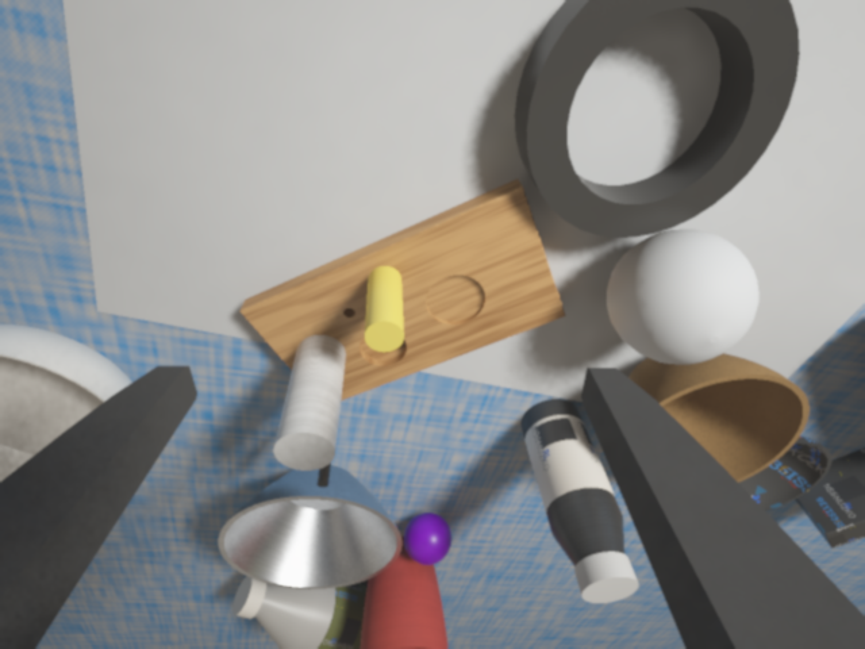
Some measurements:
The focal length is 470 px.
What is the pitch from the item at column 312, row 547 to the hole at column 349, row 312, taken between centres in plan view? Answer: 0.180 m
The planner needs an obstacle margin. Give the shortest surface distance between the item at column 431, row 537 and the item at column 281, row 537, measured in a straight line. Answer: 0.024 m
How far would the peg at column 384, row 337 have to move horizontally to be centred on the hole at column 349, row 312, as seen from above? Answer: 0.029 m
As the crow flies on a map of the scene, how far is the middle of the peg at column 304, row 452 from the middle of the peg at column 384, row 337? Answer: 0.062 m
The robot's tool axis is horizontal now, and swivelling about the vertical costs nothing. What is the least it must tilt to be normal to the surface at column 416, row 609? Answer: 4 deg
